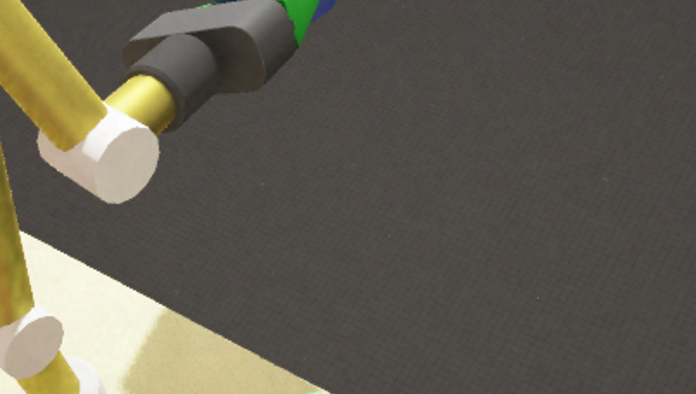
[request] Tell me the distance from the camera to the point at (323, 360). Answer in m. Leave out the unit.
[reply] 1.83
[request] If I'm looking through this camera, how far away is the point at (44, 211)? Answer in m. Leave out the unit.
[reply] 2.14
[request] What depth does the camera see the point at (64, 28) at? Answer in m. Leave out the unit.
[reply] 2.54
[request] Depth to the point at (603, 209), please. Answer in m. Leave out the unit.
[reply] 1.97
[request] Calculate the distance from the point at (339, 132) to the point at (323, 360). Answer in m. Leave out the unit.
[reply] 0.57
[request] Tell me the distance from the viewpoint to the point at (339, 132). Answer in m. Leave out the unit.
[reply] 2.18
